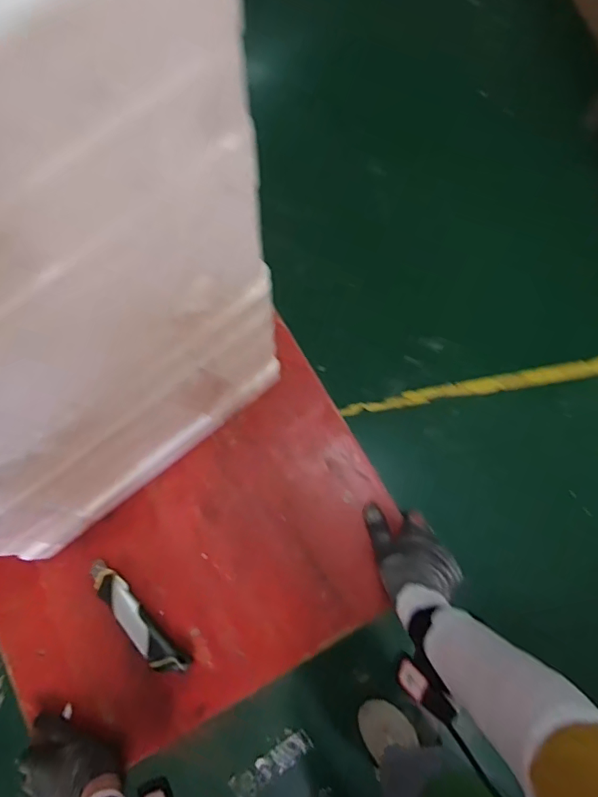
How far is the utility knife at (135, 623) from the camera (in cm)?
60.8
